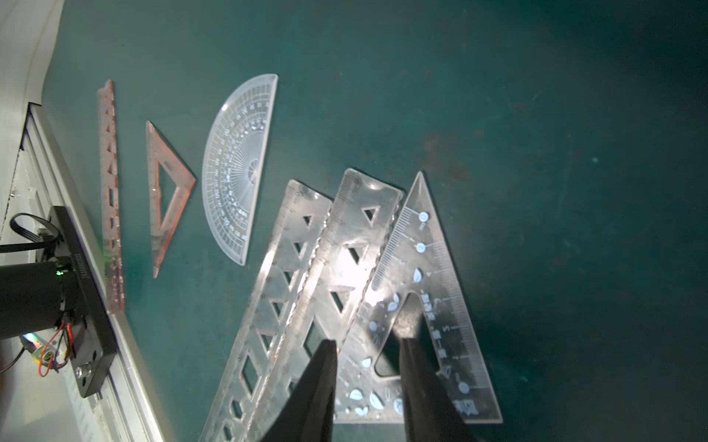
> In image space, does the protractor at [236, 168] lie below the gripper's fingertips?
No.
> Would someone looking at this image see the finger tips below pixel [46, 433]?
No.
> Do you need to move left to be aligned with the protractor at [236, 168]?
yes
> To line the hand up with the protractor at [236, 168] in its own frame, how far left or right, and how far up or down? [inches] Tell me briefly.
Shift 3.4 inches to the left and 1.7 inches up.
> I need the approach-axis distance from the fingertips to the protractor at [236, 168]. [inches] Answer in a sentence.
The approach depth from the fingertips to the protractor at [236, 168] is about 3.8 inches.
